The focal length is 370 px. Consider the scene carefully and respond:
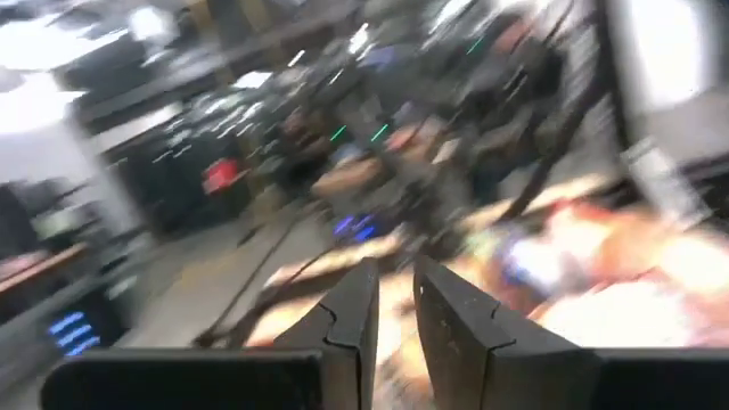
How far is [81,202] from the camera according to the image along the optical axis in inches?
155.66

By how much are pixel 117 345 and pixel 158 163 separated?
2045 millimetres

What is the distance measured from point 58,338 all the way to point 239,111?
266.1 centimetres

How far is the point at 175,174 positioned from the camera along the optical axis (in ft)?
14.163

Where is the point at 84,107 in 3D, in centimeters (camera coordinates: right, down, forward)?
(-309.4, -110.9, 400.2)

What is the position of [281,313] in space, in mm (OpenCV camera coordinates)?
(-168, 208, 727)

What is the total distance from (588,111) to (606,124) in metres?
0.040

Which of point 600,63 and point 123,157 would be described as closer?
point 600,63

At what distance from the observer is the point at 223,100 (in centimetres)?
406.3

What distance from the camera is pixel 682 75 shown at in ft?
10.854

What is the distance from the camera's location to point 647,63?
333.4cm

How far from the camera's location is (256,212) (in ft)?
14.529

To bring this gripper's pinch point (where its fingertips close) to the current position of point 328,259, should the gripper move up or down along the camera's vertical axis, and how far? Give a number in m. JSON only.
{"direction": "down", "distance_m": 0.104}

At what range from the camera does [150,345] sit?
2.934 meters

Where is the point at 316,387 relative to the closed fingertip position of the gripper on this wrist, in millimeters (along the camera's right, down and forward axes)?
(-15, -2, -74)

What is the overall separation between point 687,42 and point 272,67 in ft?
12.835

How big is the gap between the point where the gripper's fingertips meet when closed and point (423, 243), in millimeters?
598

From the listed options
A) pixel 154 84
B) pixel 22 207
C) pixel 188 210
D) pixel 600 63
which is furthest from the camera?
pixel 188 210

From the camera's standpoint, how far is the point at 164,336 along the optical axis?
3012mm

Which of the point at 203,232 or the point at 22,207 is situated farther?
the point at 203,232

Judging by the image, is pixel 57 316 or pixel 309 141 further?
pixel 309 141

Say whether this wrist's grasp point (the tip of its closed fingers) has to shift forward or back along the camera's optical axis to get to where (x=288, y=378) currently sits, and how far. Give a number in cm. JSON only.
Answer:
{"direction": "back", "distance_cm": 7.4}

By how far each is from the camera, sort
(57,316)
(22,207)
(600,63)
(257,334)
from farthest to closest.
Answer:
1. (22,207)
2. (57,316)
3. (257,334)
4. (600,63)

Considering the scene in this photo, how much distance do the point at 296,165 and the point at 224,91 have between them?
1.115m

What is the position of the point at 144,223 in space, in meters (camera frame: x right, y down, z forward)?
(-2.716, 0.185, 4.466)

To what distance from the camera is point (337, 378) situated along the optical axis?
0.037 metres

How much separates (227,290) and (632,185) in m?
3.435
